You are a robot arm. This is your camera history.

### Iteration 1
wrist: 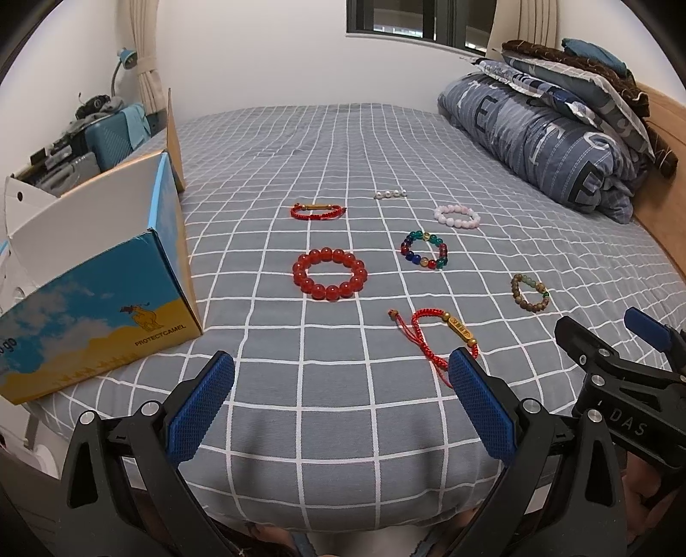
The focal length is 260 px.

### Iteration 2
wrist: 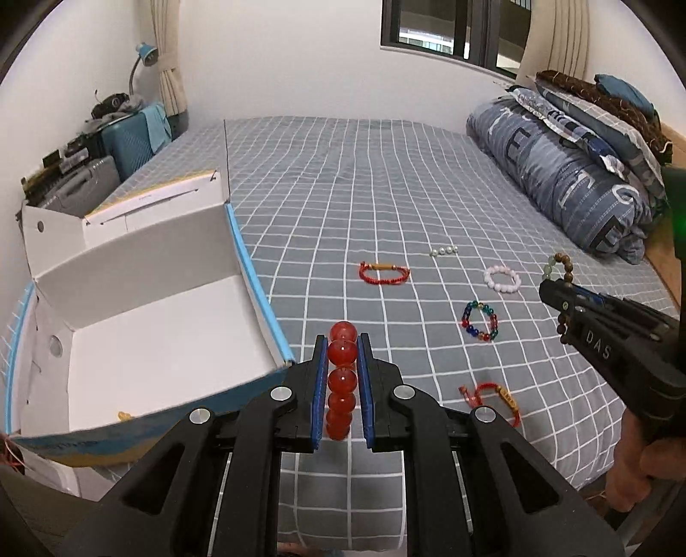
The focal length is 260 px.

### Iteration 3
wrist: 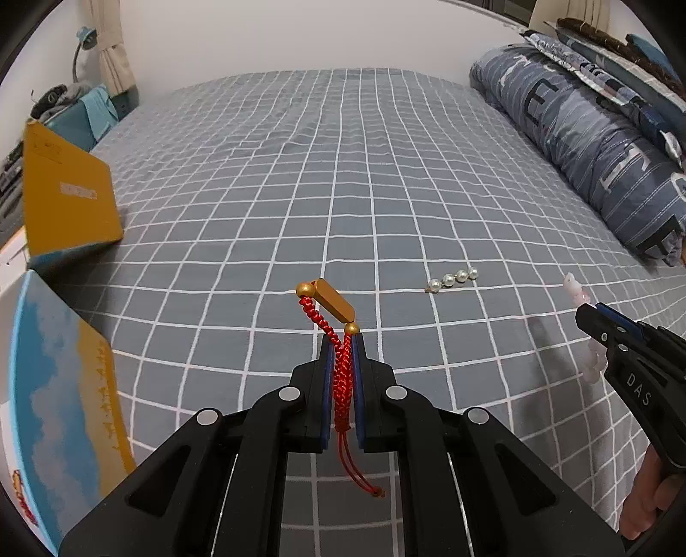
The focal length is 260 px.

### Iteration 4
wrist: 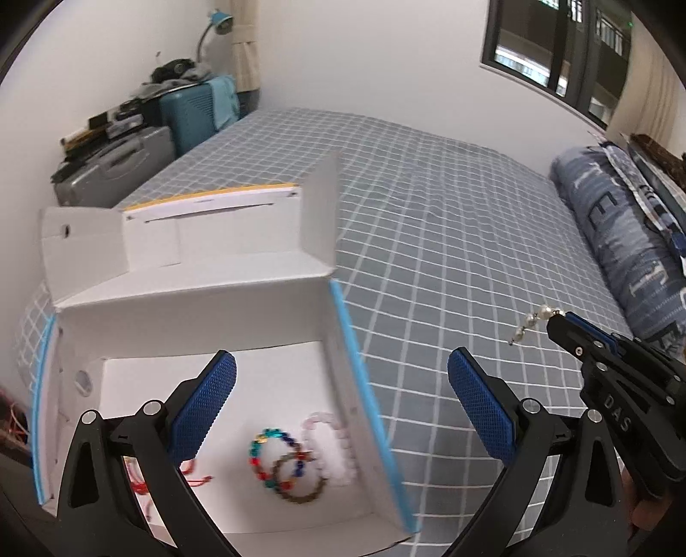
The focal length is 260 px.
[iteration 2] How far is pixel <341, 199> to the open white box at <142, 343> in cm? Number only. 49.1
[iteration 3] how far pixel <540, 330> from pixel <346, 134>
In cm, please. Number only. 47.2
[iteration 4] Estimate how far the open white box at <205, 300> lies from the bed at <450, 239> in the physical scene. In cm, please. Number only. 49.1
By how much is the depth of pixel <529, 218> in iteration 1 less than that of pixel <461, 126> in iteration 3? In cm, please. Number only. 16.8
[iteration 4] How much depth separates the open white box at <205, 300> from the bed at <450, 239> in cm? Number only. 31.0
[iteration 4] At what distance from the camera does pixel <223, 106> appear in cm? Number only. 85.0
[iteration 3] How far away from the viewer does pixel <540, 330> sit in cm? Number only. 19.9
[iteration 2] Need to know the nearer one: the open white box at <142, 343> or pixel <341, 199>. open white box at <142, 343>
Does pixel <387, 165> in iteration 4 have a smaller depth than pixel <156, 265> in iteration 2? No
